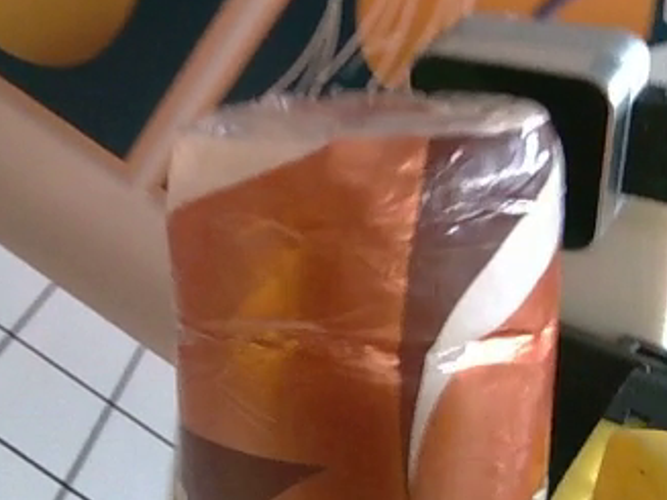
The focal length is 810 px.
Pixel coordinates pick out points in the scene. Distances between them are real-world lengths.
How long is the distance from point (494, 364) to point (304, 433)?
2.6 cm

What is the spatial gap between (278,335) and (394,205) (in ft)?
0.074

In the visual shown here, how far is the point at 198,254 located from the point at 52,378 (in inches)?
22.64

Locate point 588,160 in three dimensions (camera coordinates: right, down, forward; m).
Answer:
(0.048, -0.018, 0.162)

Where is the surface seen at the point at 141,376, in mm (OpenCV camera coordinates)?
(-170, 112, 710)

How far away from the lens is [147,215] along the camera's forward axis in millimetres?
762

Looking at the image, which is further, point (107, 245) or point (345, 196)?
point (107, 245)

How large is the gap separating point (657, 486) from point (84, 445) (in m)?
0.576

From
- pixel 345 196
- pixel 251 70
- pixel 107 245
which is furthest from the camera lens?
pixel 107 245

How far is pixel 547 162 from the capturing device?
113 millimetres

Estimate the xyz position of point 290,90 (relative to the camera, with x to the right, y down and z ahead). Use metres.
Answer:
(-0.038, -0.140, 0.704)

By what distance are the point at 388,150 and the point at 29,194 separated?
0.728 m

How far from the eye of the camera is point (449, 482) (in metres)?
0.112

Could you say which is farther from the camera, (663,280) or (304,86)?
(304,86)

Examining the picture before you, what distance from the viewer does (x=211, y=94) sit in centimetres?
71.1

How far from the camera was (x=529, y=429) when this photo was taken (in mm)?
120

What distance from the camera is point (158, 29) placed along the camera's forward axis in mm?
690

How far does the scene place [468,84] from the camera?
0.548 feet

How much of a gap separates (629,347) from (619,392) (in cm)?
2.2

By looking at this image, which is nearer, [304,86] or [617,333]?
[617,333]

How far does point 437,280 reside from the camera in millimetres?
105

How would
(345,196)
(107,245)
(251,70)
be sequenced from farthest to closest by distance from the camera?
(107,245), (251,70), (345,196)

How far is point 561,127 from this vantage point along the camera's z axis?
0.162 meters
